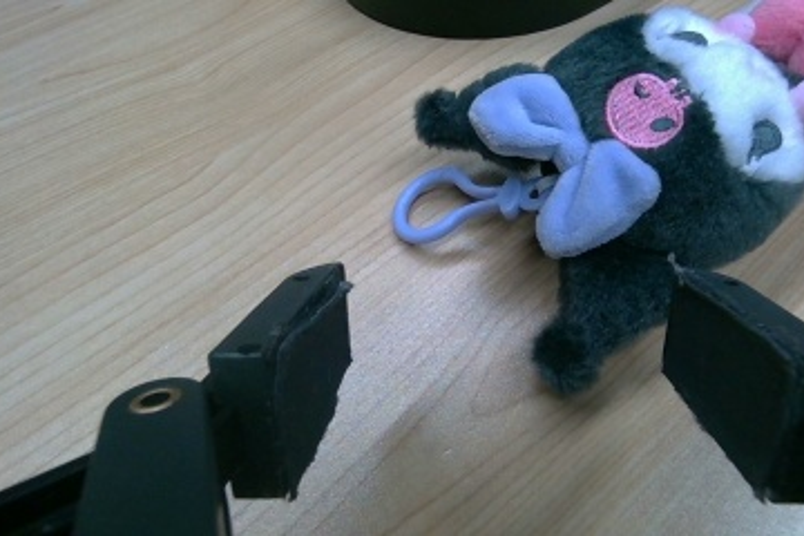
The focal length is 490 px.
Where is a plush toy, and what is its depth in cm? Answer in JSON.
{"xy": [651, 126], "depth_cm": 11.0}
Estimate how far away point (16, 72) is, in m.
0.21
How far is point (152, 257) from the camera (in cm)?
15.2
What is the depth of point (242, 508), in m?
0.10
